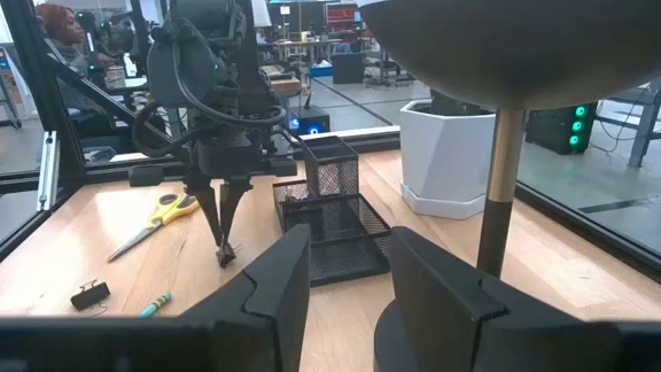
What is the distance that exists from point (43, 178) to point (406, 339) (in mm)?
652

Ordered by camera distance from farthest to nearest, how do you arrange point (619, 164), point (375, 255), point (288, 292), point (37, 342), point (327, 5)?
point (327, 5) → point (619, 164) → point (375, 255) → point (288, 292) → point (37, 342)

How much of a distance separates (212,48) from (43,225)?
0.420m

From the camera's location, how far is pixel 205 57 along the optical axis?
1.072ft

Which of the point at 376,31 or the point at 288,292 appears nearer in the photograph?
the point at 288,292

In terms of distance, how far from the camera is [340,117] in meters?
3.466

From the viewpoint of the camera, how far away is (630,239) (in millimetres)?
433

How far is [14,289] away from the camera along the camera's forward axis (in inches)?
15.66

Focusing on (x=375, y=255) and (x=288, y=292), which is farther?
(x=375, y=255)

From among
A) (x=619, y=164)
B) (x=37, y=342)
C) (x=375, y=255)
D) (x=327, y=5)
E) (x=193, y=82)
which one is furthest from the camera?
(x=327, y=5)

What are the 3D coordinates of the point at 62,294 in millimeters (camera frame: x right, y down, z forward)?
(-292, 118, 390)

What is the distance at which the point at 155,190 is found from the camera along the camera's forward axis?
2.188 feet

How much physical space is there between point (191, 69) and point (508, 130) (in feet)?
0.863

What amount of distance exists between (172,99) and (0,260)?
365 mm

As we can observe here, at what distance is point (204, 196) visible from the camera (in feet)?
1.353

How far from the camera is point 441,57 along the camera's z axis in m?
0.174

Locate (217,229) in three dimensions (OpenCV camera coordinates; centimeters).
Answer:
(-13.3, 5.1, 43.2)

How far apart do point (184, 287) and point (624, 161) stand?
365.2cm

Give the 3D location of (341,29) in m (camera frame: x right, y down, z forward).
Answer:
(0.126, -1.850, 4.377)

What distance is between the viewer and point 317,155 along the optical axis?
559 mm

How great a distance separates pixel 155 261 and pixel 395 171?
44.4 centimetres

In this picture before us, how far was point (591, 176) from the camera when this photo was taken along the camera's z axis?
2.761 metres

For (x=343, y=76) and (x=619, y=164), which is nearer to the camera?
(x=619, y=164)
